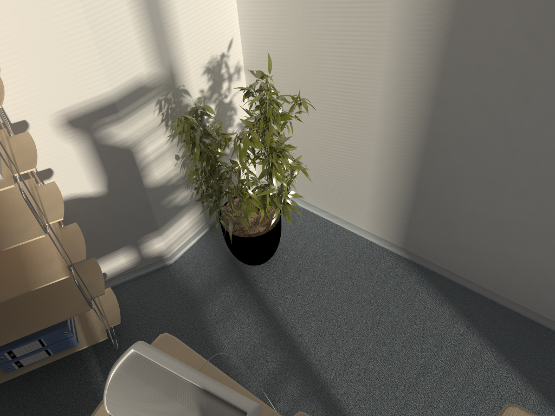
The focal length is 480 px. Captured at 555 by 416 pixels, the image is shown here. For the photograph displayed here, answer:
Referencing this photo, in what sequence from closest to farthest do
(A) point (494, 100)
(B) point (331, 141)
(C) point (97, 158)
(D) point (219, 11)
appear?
(A) point (494, 100)
(C) point (97, 158)
(D) point (219, 11)
(B) point (331, 141)

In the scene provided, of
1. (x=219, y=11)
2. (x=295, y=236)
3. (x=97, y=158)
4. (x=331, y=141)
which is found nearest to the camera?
(x=97, y=158)

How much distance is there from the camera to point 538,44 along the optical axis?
162 centimetres

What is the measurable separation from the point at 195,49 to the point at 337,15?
0.67 metres

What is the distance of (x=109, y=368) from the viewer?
2310mm

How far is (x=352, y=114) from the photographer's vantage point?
2.31 m

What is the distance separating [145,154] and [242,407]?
136 cm

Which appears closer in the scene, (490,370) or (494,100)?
(494,100)

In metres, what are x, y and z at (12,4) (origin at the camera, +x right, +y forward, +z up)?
(-0.89, 1.61, 0.68)

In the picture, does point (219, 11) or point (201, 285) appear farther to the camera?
point (201, 285)

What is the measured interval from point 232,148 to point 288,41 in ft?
2.46

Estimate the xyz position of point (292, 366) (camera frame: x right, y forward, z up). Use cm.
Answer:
(7, 227, -75)

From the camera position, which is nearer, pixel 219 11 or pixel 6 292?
pixel 6 292

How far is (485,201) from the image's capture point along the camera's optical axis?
7.04 ft

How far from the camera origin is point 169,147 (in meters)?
2.37

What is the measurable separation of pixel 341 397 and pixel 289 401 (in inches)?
9.3

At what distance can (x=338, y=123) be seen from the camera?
2.41 meters

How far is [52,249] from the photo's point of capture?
79.4 inches

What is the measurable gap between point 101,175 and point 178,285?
30.3 inches

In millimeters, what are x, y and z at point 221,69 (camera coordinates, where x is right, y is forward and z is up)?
(-285, 2441, 706)

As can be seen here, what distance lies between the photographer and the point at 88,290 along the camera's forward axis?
82.1 inches

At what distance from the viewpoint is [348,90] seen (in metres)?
2.24

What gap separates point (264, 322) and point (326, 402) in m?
0.51
